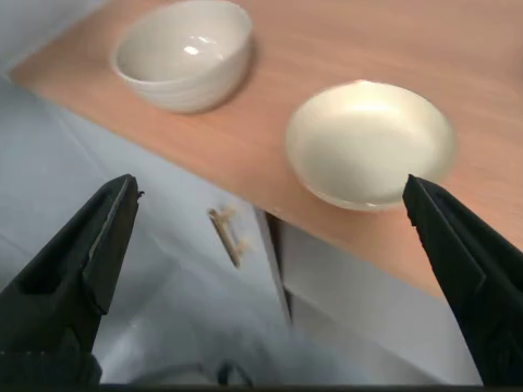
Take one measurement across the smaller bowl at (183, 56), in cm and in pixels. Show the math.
True size: about 14.7 cm
Edges: (112, 56), (250, 56)
Size in the image = 250 - 112 = 138 px
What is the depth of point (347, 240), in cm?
28.8
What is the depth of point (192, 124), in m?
0.394
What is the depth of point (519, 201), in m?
0.288
